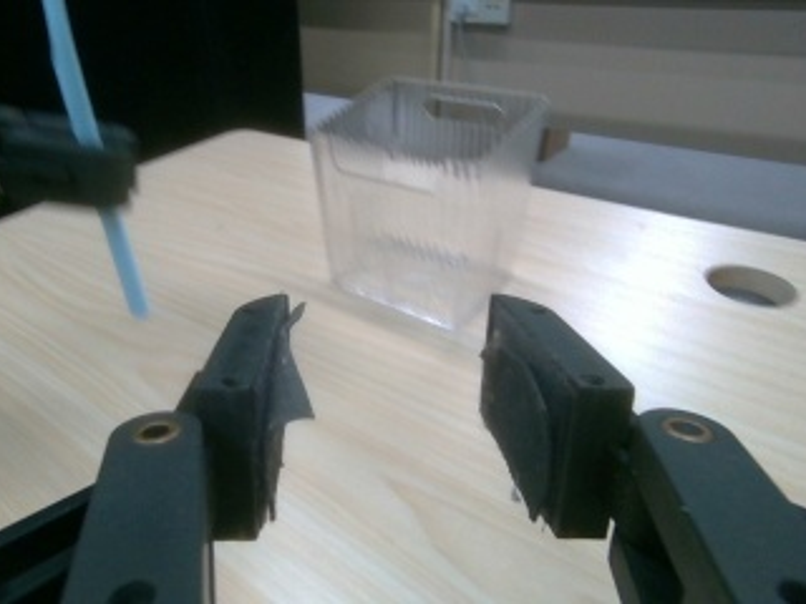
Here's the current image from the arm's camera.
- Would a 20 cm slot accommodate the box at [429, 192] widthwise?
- Yep
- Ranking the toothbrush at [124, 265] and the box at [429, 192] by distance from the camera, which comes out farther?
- The box
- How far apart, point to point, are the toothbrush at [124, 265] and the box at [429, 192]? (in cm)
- 15.5 cm
